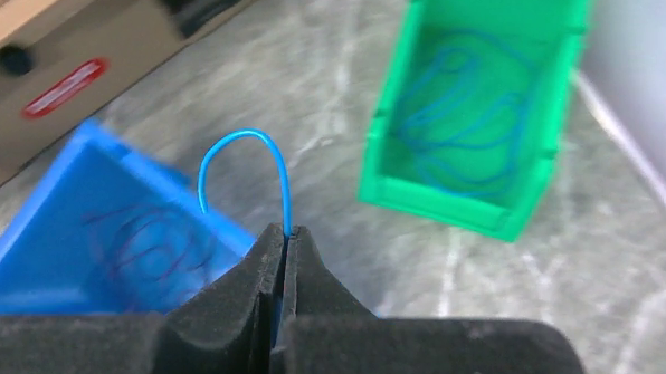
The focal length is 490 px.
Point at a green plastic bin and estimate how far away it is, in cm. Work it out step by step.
Pixel: (437, 202)
Endpoints: (387, 73), (566, 118)
Size in pixels = sqrt((566 - 387)^2 + (118 - 73)^2) = 185 px
True size ≈ 12.0 cm
Depth = focal length * true size / size in pixels = 490 * 12.0 / 185 = 31.8 cm
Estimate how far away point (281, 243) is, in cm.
12.1
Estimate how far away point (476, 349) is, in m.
0.032
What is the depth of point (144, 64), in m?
0.431
